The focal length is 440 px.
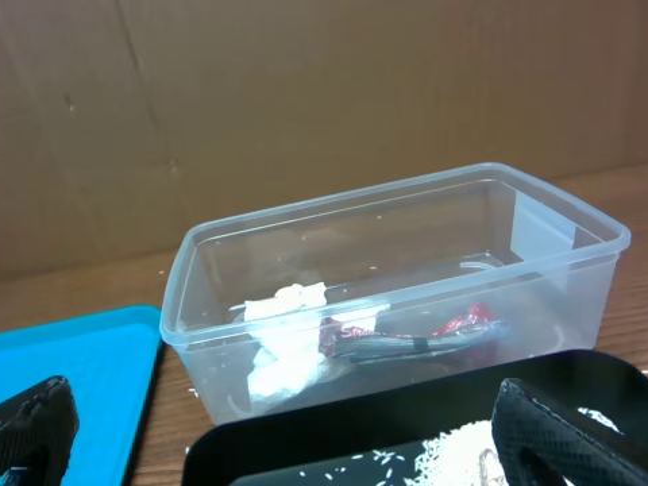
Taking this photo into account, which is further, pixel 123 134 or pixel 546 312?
pixel 123 134

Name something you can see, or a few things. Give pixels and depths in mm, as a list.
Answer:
- tub (556, 292): 298 mm
- black tray (300, 439): 278 mm

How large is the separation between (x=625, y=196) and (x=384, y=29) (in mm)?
352

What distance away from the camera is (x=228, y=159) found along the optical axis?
58.1cm

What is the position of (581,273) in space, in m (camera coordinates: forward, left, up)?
(0.292, -0.162, -0.019)

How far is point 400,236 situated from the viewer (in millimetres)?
462

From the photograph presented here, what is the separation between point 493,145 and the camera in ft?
1.994

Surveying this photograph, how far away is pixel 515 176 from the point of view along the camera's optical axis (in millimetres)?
413

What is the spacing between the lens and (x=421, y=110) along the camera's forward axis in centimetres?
57.6

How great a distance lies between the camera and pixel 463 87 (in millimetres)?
568

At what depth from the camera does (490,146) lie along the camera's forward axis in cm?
60.8

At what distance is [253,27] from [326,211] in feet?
0.816

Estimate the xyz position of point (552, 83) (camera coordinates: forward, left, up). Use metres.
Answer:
(0.577, -0.287, 0.202)

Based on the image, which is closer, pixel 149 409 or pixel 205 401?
pixel 205 401

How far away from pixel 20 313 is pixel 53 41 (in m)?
0.344

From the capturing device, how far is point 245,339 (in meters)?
0.274

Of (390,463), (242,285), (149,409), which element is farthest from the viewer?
(242,285)

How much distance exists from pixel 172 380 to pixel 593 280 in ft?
1.096
